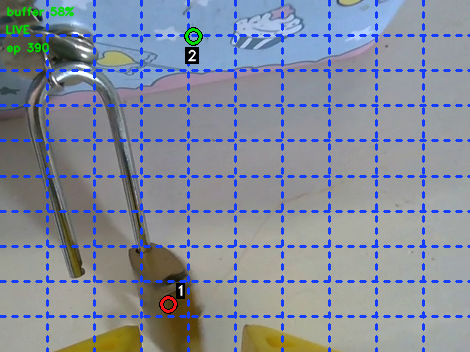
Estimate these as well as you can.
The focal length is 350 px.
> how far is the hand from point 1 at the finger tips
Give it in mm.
12 mm
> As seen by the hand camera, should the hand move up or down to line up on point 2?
Up
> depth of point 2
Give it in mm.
84 mm
